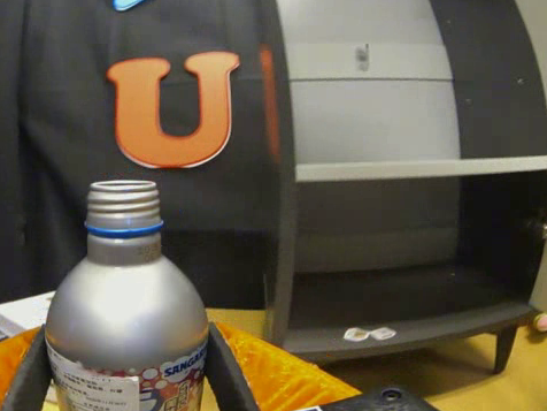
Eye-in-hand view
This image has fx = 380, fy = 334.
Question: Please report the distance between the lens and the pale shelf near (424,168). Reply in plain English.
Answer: It's 33.5 cm away.

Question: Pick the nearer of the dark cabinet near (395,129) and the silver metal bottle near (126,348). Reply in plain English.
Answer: The silver metal bottle sits closer.

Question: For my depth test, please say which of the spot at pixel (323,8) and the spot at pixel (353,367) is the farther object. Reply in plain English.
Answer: The spot at pixel (323,8) lies farther out.

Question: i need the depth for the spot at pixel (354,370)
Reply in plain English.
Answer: About 48.8 cm from the camera.

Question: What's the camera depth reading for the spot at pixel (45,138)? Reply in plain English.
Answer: About 72.8 cm from the camera.

